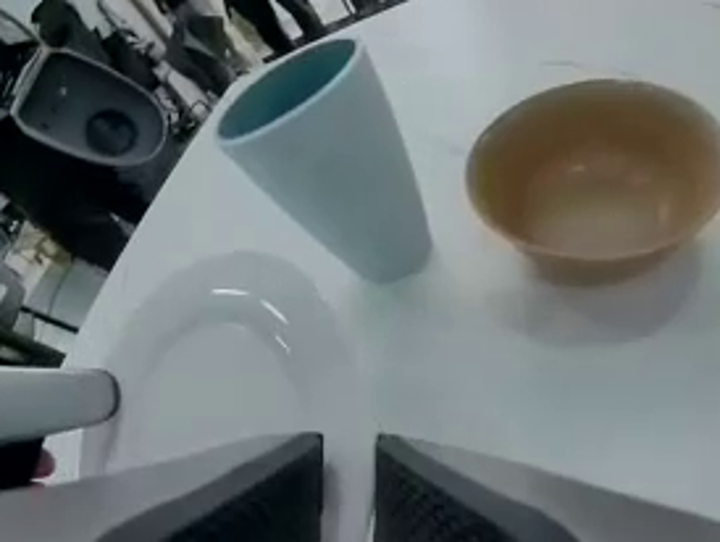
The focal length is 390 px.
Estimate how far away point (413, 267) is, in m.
0.222
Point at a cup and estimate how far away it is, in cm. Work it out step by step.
Pixel: (327, 167)
Endpoints: (270, 199), (403, 142)
Size in the image = sqrt((403 - 270)^2 + (199 - 142)^2) = 145 px
Real size: about 6.5 cm
Distance = focal length * real size / size in the image = 390 * 6.5 / 145 = 17.5 cm
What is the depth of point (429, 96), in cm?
33.6
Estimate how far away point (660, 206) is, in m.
0.166
